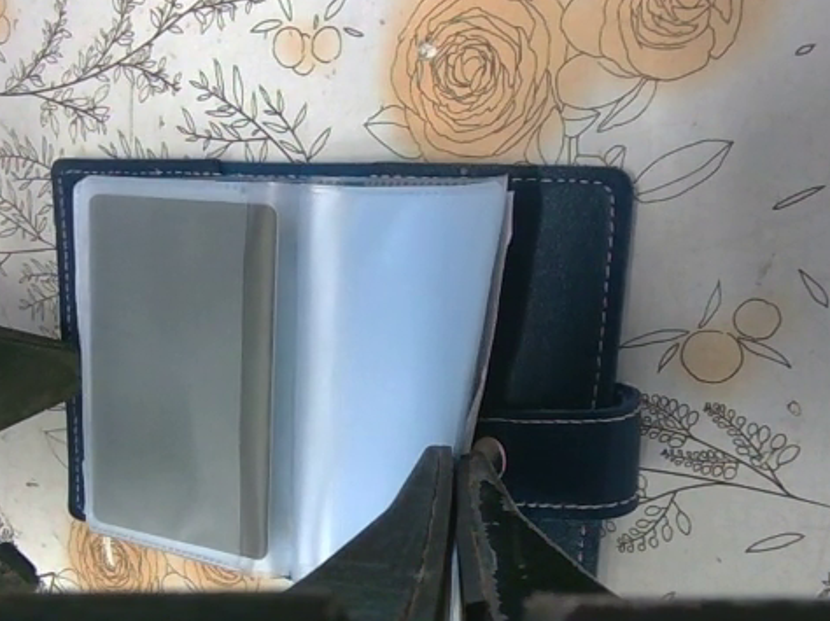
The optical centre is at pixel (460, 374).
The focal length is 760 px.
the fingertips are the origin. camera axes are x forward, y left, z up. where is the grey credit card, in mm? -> [33, 66, 46]
